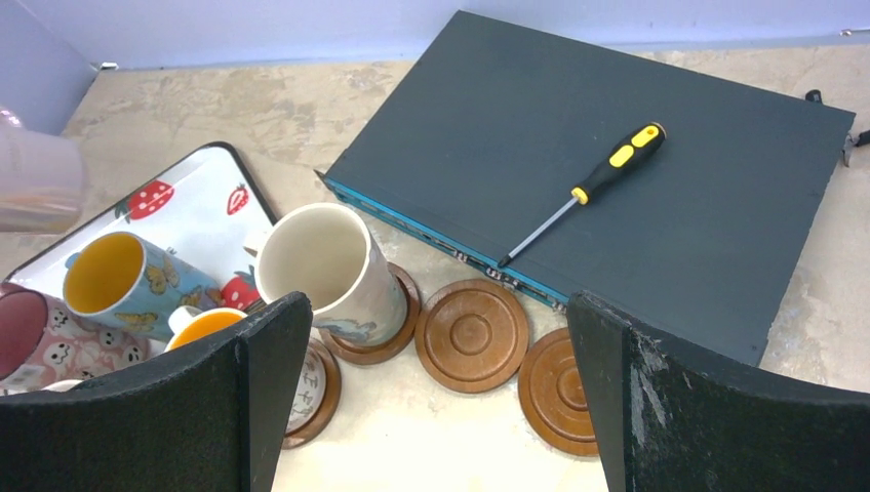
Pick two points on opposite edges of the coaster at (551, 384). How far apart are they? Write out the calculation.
True size ≈ 9.4 cm
Edges: (538, 342), (565, 452)
Apparent size = √((565 - 538)² + (452 - 342)²) = 113 px
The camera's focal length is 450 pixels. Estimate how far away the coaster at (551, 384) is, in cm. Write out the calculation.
Depth = focal length × true size / apparent size = 450 × 9.4 / 113 = 37.4 cm
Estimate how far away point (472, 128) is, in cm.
48.4
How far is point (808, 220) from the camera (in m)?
0.373
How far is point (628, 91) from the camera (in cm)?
46.4
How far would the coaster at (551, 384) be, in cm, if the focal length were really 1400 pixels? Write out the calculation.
Depth = focal length × true size / apparent size = 1400 × 9.4 / 113 = 116.5 cm
